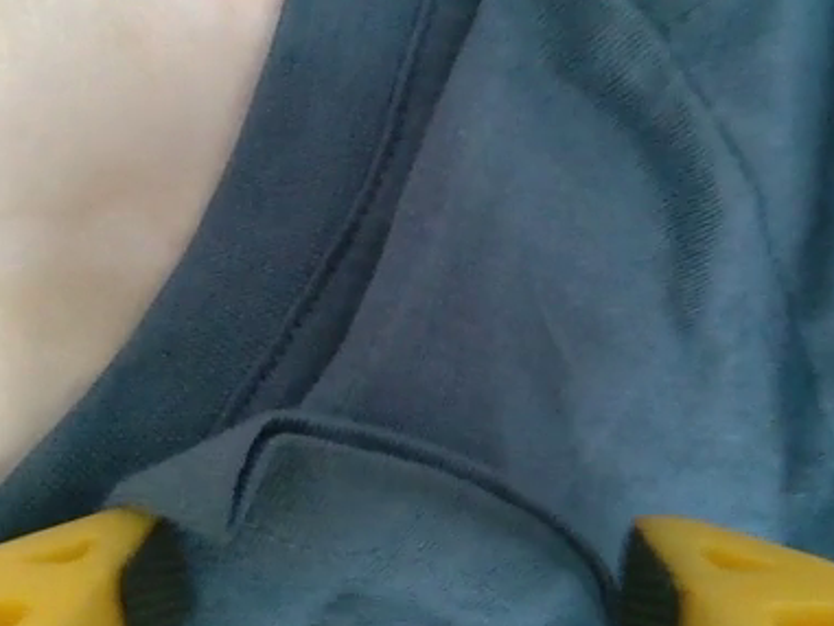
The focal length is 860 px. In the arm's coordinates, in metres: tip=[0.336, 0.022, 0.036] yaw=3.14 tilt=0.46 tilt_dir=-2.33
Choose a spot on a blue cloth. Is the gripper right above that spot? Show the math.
Blue cloth: pixel (649, 191)
Where the gripper would land: (364, 506)
Error right in the picture ≈ 0.036 m
Error up in the picture ≈ 0.038 m
Picture right, in the arm's axes = (cos(yaw), sin(yaw)) = (cos(3.14), sin(3.14)) = (-1.000, 0.002)
Picture up, in the arm's axes = (-sin(yaw), cos(yaw)) = (-0.002, -1.000)
Move = error right × picture right + error up × picture up = 0.036 × (-1.000, 0.002) + 0.038 × (-0.002, -1.000) = (-0.036, -0.038) m
Target = tip + move = (0.336, 0.022) + (-0.036, -0.038) = (0.300, -0.016) m
Length of the move = √((-0.036)² + (-0.038)²) = 0.052 m
Lined up (within 0.02 m)? 0.052 ≥ 0.02, so no
